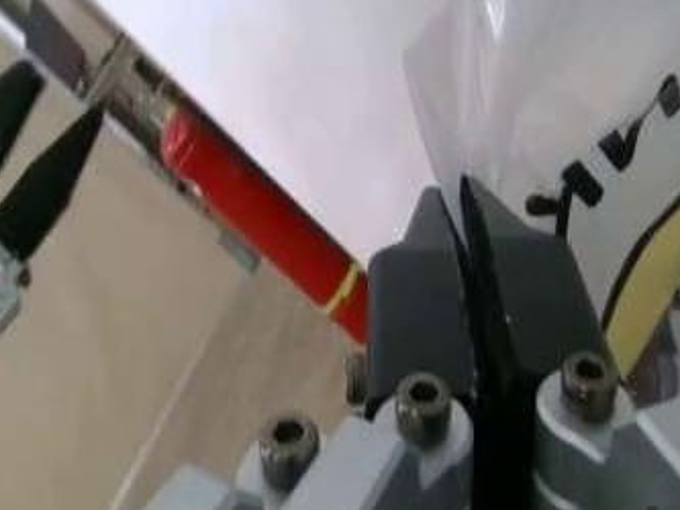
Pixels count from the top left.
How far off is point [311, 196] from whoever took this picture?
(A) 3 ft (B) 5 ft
A
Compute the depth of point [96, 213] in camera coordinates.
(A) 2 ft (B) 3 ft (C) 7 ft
C
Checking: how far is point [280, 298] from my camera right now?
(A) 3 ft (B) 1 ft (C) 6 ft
C
